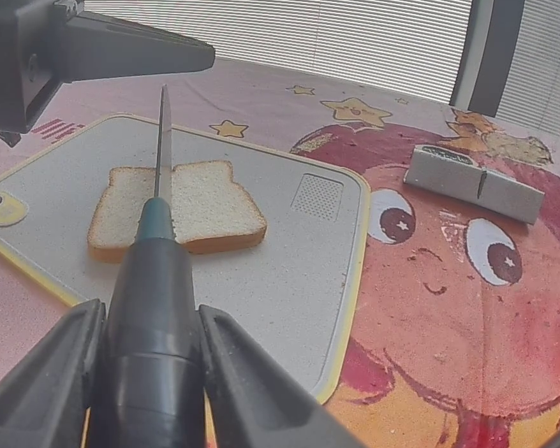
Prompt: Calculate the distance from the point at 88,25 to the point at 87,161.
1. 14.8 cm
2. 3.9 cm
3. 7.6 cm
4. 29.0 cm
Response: 1

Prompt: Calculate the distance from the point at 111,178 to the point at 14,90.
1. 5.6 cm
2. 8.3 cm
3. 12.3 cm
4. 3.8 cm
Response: 3

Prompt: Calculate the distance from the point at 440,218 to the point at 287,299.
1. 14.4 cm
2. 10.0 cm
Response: 1

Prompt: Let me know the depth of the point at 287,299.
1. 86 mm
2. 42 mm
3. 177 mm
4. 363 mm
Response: 3

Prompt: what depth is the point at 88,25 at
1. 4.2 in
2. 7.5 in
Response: 1

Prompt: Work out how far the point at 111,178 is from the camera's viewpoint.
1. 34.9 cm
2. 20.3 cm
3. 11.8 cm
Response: 2

